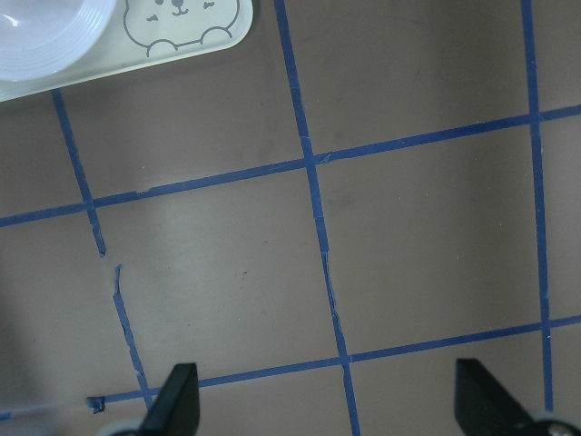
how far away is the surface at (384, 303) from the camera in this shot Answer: 489 millimetres
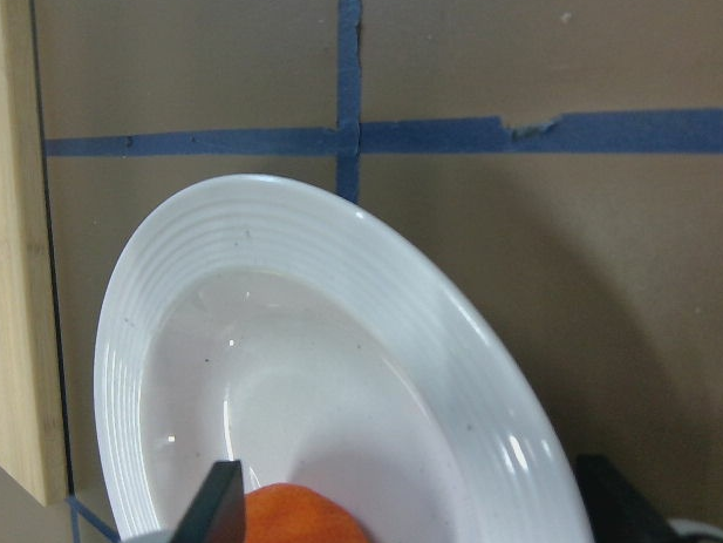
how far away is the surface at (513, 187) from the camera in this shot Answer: 150 millimetres
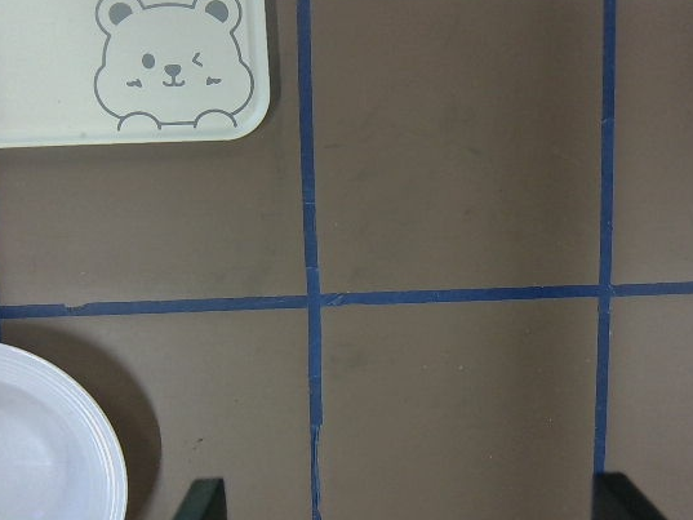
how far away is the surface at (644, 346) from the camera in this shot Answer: 495 millimetres
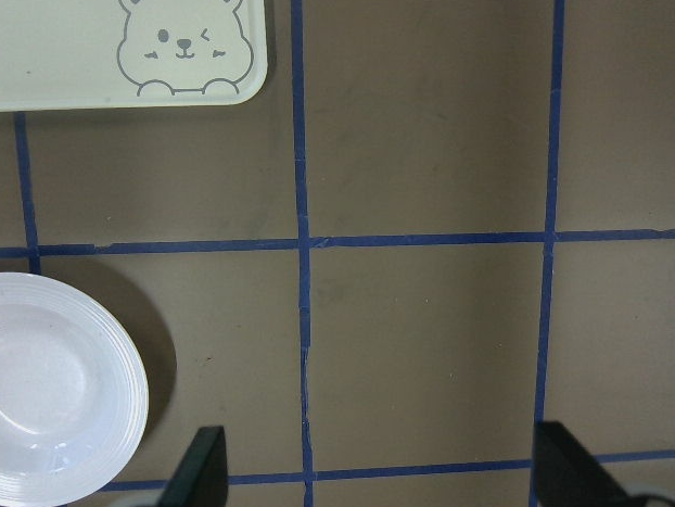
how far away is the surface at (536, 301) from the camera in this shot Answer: 502 millimetres
